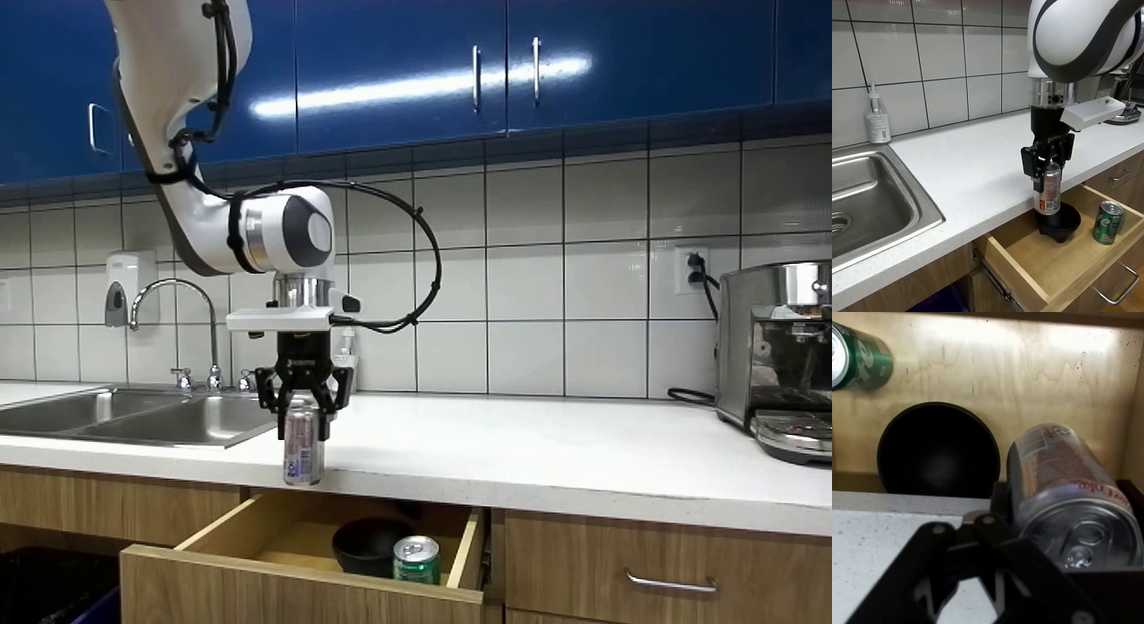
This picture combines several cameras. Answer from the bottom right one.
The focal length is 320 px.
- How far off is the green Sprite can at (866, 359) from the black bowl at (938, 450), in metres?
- 0.112m
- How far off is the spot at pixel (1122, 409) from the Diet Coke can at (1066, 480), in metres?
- 0.259m
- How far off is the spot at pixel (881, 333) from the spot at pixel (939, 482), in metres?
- 0.168m
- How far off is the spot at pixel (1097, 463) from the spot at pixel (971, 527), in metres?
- 0.072m
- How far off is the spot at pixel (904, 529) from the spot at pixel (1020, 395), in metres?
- 0.198m
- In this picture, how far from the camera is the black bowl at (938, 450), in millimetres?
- 345mm
